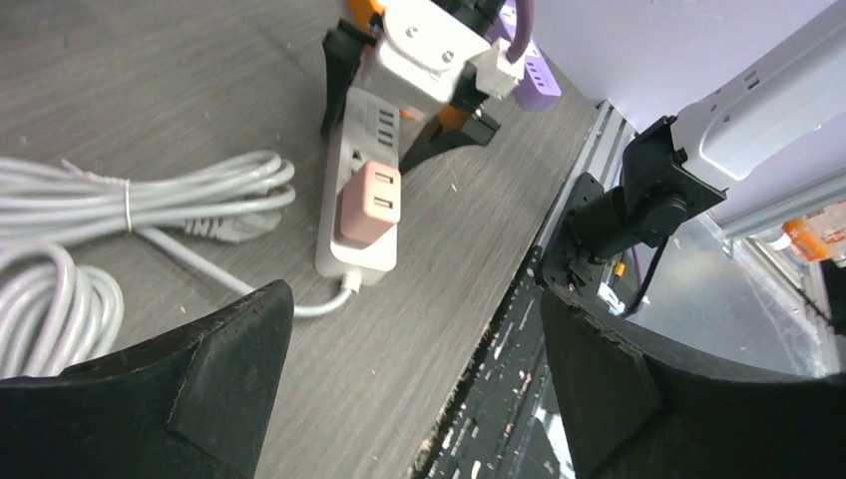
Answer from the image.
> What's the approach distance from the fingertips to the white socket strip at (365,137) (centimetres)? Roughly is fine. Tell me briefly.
19 centimetres along the approach axis.
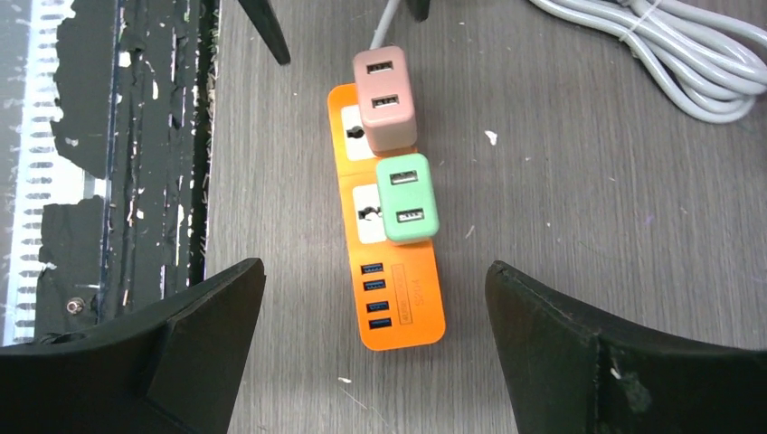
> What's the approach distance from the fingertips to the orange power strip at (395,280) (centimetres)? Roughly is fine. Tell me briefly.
3 centimetres along the approach axis.
